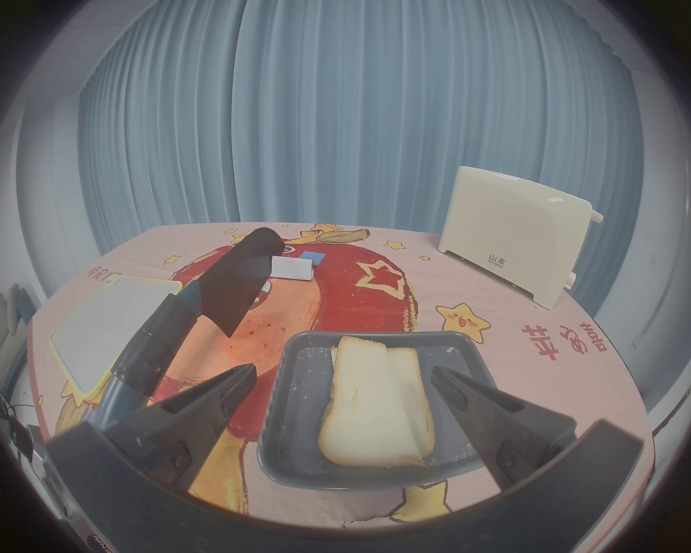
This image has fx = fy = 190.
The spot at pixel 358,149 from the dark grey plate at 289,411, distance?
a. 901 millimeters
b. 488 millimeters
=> a
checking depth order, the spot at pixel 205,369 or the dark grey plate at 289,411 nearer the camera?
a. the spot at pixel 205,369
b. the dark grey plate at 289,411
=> b
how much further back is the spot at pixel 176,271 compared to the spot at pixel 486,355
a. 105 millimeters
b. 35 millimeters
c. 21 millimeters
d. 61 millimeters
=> a
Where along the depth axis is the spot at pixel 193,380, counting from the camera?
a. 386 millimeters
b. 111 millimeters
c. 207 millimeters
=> b
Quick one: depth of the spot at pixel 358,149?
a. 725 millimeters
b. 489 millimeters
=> a
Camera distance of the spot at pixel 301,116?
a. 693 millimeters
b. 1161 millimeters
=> a
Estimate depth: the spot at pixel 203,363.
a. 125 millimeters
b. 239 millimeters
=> a
